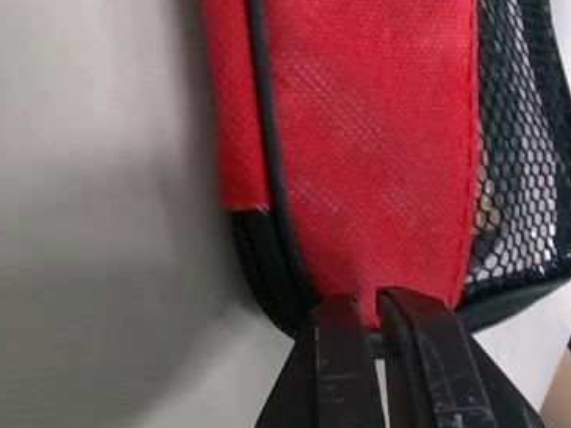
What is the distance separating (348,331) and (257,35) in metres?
0.050

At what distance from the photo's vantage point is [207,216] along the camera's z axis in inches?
4.26

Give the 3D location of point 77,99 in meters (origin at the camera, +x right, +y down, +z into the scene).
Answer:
(-0.031, -0.017, 0.093)

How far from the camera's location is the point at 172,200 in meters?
0.103

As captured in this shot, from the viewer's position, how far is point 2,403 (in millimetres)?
80

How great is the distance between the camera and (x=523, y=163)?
0.496 feet

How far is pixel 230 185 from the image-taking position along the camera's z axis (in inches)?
3.95

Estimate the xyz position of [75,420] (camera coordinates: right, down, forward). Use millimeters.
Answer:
(-30, 29, 87)

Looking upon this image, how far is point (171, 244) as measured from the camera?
10.2 centimetres

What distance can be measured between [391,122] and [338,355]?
0.188ft

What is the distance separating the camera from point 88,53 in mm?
95

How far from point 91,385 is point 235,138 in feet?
0.142

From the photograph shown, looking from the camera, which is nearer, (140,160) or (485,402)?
(485,402)

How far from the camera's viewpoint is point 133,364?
0.311 feet

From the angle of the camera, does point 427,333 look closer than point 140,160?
Yes

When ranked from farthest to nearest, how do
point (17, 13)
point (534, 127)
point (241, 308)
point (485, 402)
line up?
point (534, 127), point (241, 308), point (17, 13), point (485, 402)

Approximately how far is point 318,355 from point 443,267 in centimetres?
5.5

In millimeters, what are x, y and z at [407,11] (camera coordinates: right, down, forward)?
(25, -41, 125)

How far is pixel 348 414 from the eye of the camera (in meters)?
0.064

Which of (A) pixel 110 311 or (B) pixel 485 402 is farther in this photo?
(A) pixel 110 311

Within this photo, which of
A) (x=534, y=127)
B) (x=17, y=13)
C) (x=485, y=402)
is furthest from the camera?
(x=534, y=127)

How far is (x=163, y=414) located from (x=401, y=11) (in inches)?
3.46

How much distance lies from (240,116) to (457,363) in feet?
0.167
